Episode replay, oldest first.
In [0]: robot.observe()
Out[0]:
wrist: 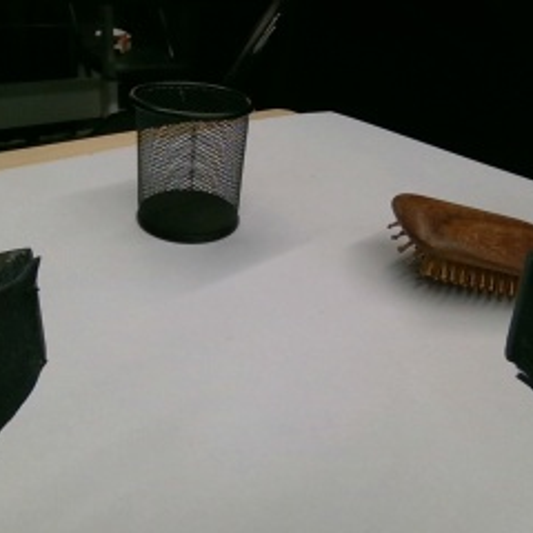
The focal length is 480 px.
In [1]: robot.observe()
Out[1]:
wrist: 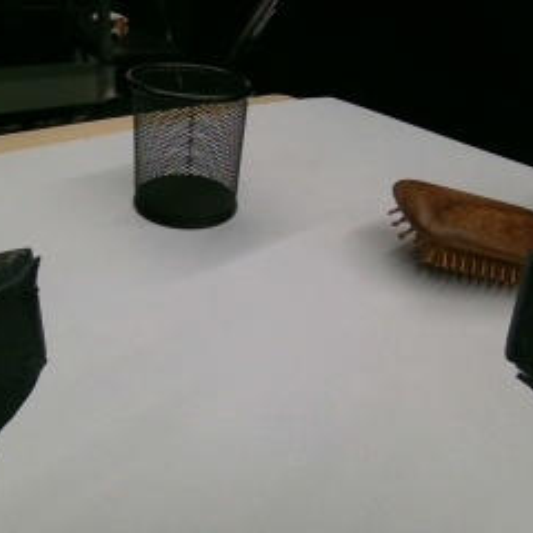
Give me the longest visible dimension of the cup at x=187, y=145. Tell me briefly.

It's about 12.7 centimetres long.

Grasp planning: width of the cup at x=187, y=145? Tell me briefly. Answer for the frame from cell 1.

The cup at x=187, y=145: about 7.6 centimetres.

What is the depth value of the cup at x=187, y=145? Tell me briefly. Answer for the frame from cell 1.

About 32.5 centimetres from the camera.

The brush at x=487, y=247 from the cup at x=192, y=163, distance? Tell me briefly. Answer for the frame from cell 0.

Approximately 20.4 centimetres.

